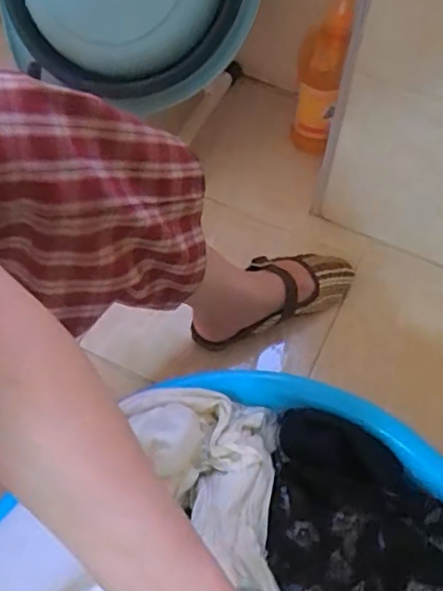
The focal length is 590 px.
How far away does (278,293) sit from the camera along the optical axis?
75.1 centimetres

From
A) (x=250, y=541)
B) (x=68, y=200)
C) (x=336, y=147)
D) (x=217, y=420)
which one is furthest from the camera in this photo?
(x=336, y=147)

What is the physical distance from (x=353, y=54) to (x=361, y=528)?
0.496 meters

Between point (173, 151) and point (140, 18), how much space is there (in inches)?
13.32

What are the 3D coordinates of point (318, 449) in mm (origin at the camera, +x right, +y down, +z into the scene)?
(94, 147, 571)

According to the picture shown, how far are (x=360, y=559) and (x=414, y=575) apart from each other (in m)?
0.049

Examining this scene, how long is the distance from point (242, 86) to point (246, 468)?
72.5 cm

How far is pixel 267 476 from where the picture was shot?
1.854ft

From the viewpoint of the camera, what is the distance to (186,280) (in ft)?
2.037

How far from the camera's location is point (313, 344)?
0.840 metres

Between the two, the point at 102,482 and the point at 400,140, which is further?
the point at 400,140

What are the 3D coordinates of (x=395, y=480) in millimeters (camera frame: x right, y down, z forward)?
(166, 175, 563)

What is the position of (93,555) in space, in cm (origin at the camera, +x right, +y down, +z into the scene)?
(-6.8, 13.8, 32.9)

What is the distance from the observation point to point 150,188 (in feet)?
1.757

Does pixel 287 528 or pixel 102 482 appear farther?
pixel 287 528

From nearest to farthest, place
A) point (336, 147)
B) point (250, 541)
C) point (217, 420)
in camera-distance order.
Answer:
point (250, 541) < point (217, 420) < point (336, 147)

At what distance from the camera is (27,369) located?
303 millimetres

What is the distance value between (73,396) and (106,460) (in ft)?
0.130

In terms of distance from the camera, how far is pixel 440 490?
0.555 metres

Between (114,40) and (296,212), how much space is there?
1.170 ft

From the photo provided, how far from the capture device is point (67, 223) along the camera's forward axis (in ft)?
1.493

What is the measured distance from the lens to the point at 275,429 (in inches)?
23.28

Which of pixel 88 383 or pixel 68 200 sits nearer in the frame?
pixel 88 383
